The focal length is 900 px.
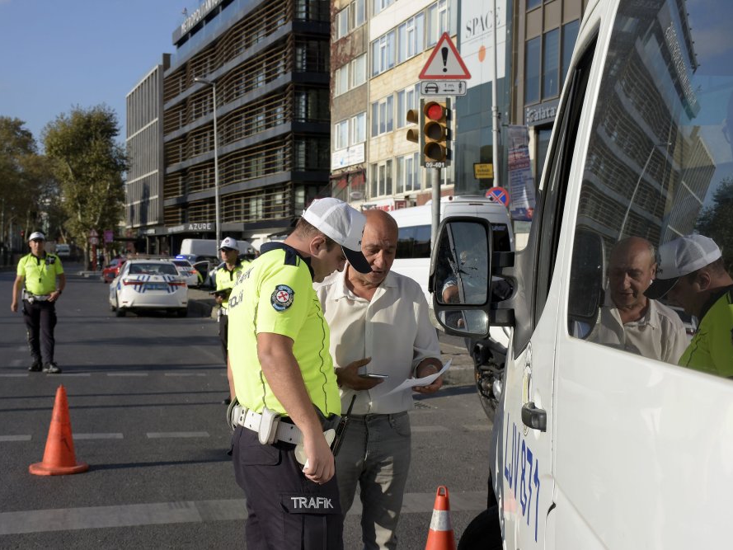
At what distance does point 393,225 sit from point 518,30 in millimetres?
28854

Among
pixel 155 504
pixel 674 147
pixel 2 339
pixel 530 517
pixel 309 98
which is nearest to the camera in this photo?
pixel 674 147

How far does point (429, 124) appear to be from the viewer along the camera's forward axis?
10.9 metres

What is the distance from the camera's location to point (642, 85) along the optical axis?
1865 millimetres

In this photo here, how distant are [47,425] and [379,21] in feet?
120

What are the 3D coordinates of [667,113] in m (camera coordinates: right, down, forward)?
(0.57, -0.31, 1.73)

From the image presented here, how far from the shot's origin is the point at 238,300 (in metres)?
3.21

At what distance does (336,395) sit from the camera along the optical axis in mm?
3339

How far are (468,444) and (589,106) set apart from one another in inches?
249

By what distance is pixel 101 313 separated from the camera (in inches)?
1008

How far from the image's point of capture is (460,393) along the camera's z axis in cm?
1133

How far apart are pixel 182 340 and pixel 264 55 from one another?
46.5 meters

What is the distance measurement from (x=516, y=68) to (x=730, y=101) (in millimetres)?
31285

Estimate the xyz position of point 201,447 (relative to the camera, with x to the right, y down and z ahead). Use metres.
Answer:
(-1.42, 1.48, 7.74)

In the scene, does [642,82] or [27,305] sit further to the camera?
[27,305]

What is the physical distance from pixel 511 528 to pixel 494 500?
1.06 metres

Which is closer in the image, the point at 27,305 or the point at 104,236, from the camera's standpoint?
the point at 27,305

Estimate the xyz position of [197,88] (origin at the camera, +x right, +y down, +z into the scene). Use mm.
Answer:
(-14353, -15822, 76541)

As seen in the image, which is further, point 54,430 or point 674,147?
point 54,430

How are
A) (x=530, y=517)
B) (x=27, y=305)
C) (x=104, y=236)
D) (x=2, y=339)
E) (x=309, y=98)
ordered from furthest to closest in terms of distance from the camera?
(x=104, y=236) → (x=309, y=98) → (x=2, y=339) → (x=27, y=305) → (x=530, y=517)

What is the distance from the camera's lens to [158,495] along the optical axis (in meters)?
6.14

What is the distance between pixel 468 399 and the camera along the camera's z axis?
10.9m

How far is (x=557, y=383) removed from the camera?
82.2 inches
